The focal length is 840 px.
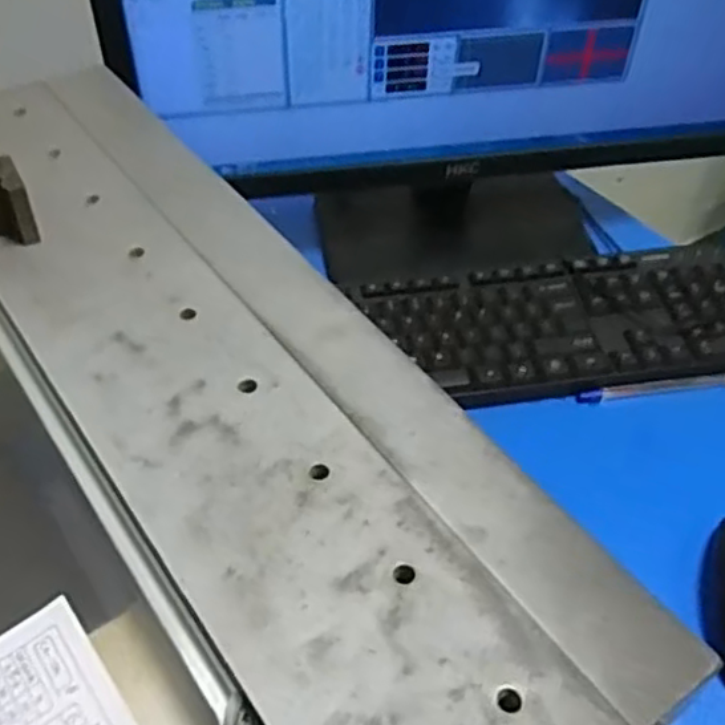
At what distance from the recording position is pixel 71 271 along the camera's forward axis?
37.6 cm

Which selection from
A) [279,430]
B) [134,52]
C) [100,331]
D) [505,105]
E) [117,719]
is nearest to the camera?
[117,719]

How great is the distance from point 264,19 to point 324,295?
0.27 m

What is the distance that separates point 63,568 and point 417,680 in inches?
7.77

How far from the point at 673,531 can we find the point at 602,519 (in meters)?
0.04

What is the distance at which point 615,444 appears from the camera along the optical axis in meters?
0.58

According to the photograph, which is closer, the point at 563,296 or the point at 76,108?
the point at 76,108

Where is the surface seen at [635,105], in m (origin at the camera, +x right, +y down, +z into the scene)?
(0.205, -0.193, 0.635)

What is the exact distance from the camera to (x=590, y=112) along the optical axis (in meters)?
0.64

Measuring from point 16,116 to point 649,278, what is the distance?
18.13 inches

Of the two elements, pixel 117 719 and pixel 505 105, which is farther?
pixel 505 105

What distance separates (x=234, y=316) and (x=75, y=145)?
16.1cm

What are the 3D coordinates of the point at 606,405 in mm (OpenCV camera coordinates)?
(172, 30, 599)

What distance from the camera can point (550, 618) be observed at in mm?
271

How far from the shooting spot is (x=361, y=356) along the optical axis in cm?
34.3

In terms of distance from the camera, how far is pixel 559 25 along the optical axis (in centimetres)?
58.5

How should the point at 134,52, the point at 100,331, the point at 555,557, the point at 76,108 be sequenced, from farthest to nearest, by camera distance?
the point at 134,52 > the point at 76,108 > the point at 100,331 > the point at 555,557

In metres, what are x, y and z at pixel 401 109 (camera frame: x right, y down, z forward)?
(0.028, -0.185, 0.614)

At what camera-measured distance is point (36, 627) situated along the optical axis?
0.842 ft

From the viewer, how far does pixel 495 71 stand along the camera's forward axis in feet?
1.98

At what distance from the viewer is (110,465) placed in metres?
0.31

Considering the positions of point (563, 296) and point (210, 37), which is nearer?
point (210, 37)

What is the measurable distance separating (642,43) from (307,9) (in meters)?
0.24
